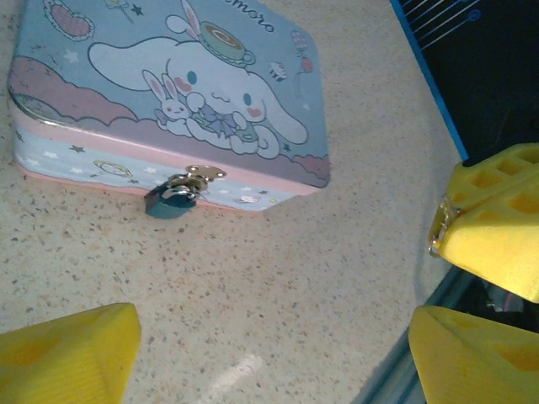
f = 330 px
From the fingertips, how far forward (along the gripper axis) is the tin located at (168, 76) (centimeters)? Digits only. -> 10.6
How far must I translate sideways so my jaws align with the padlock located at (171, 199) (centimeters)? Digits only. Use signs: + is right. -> -6.3
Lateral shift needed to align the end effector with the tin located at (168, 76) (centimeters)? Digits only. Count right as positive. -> -5.4
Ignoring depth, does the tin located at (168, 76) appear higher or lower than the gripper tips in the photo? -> higher
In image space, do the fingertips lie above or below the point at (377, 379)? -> above
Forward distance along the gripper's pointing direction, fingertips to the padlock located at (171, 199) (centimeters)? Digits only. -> 10.8
